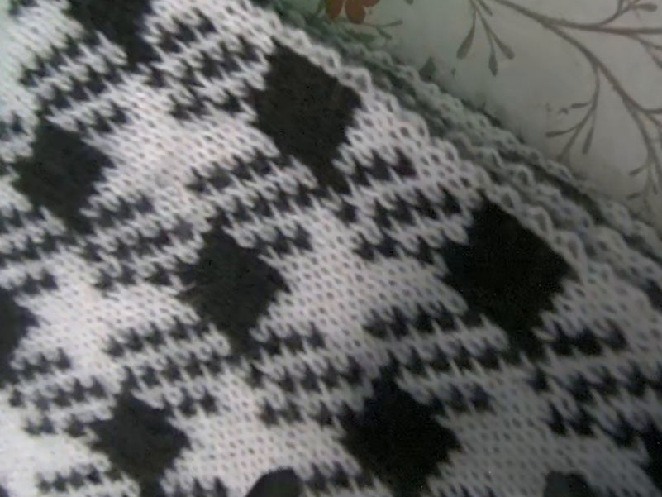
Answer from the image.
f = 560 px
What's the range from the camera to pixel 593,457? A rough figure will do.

It's about 9 cm away.

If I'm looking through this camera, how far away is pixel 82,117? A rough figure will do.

Approximately 12 cm.

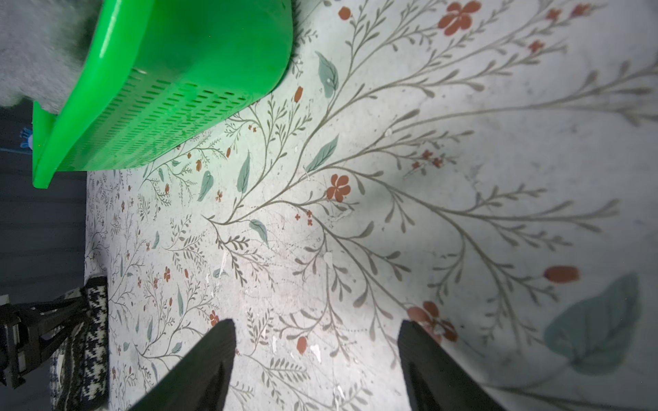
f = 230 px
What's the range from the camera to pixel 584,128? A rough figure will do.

It's about 8 cm away.

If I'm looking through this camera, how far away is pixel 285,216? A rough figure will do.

Approximately 16 cm.

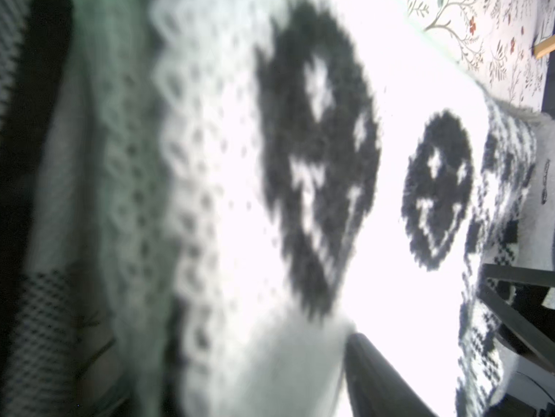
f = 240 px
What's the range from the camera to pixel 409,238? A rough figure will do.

It's about 11 cm away.

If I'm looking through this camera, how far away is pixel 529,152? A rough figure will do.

Approximately 21 cm.

